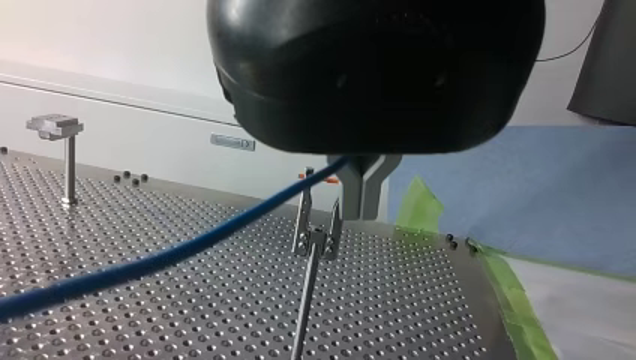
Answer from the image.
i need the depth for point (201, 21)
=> 1327 millimeters.
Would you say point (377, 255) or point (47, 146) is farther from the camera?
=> Point (47, 146).
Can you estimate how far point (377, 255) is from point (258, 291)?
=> 196 millimeters.
